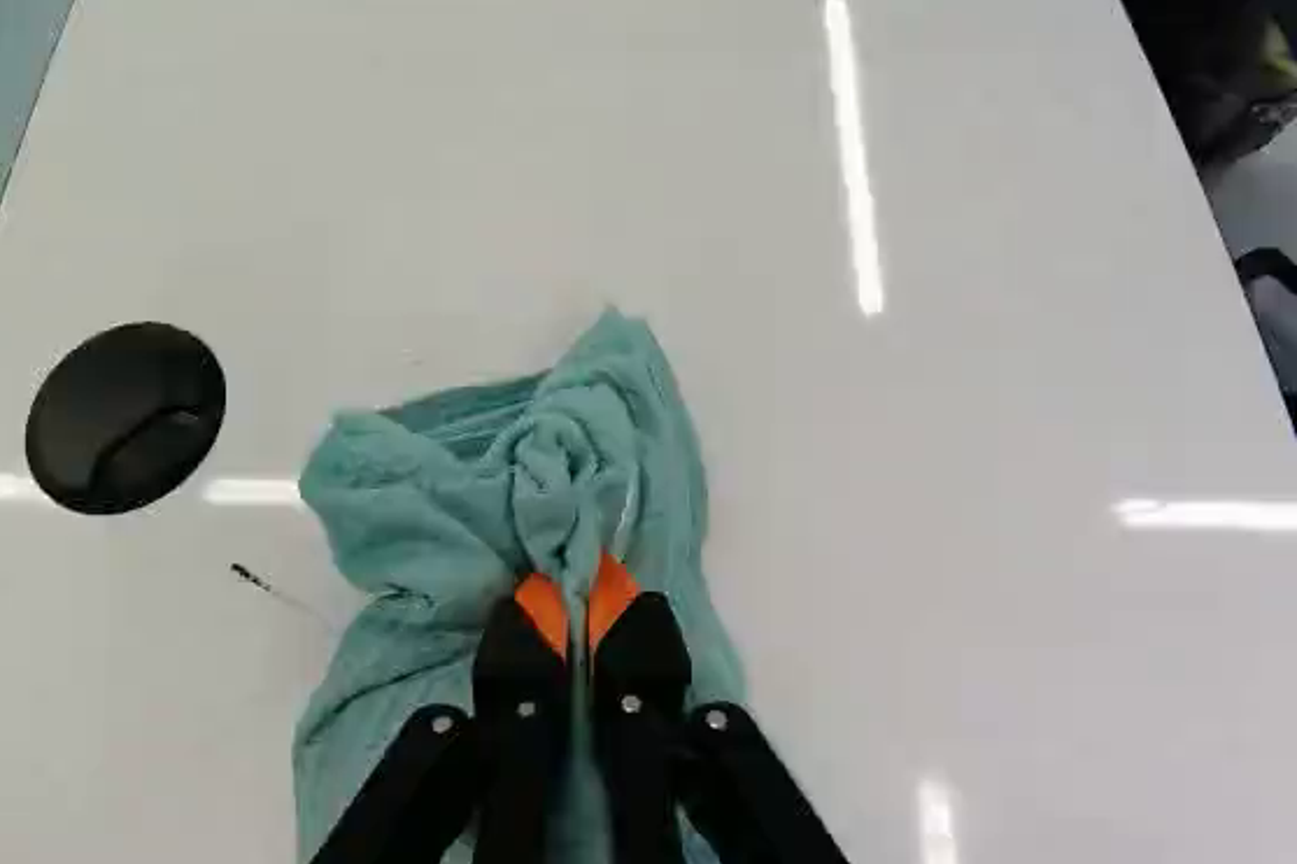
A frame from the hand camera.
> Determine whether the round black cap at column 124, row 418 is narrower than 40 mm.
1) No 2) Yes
1) No
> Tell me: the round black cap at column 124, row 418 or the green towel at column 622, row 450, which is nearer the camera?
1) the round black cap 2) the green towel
2) the green towel
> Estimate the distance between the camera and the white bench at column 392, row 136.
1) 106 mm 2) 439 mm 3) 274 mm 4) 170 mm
3) 274 mm
